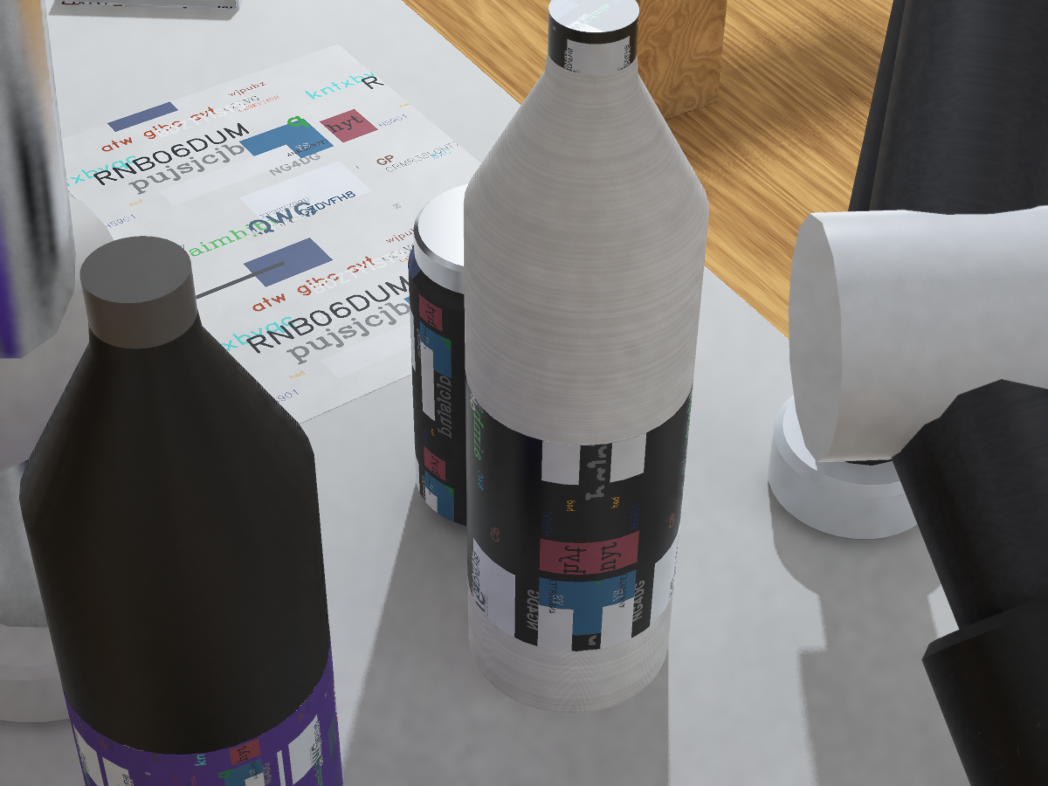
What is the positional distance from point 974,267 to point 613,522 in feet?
0.980

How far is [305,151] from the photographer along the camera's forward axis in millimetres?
1101

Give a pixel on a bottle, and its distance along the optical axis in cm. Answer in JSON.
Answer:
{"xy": [579, 373], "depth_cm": 66.4}

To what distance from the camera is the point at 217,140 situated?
3.638ft

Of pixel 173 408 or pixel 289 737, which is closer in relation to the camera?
pixel 173 408

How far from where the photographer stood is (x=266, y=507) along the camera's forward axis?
0.539 metres

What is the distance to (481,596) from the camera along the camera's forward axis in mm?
772

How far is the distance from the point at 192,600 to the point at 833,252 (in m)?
0.214

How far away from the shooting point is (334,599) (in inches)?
32.93

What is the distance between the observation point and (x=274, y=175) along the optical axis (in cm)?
108.2

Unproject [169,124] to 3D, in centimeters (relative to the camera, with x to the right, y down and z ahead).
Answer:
(-21.2, -16.1, 112.1)

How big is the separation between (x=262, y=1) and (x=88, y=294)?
0.767 metres

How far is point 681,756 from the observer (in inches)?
30.45

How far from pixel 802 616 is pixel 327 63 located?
0.522 meters

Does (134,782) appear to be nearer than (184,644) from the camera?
No

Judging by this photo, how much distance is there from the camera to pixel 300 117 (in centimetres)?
112.8

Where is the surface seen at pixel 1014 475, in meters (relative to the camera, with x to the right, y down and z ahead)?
(0.113, 0.019, 0.432)

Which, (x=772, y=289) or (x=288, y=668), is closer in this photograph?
(x=288, y=668)
